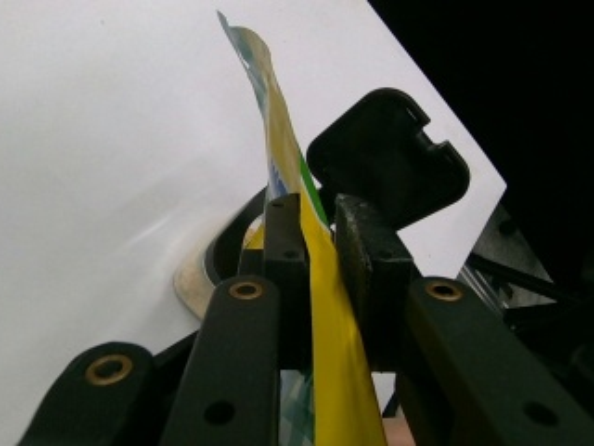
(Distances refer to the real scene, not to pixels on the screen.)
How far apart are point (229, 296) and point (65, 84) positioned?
0.267 meters

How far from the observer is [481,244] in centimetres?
157.5

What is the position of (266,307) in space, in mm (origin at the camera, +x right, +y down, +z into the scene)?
(-6, 15, 71)

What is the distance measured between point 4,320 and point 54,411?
213 mm

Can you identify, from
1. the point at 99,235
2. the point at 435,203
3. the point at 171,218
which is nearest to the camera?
the point at 435,203

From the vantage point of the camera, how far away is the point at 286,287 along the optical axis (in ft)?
0.279

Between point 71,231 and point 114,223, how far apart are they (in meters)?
0.026

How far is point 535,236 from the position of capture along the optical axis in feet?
4.464

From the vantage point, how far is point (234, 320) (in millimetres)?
67

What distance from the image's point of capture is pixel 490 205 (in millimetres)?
490

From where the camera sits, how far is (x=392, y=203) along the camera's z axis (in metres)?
0.230

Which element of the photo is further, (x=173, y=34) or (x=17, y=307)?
(x=173, y=34)

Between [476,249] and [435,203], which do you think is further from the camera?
[476,249]

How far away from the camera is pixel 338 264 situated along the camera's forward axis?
10.1 cm

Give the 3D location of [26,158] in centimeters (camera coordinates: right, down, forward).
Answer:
(-16.9, -4.0, 24.3)

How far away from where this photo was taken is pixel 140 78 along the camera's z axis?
0.984 feet

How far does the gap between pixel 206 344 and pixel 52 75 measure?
28.2 cm

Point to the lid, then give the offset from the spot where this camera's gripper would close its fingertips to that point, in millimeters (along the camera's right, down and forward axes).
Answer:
(387, 155), offset (42, -38, 103)
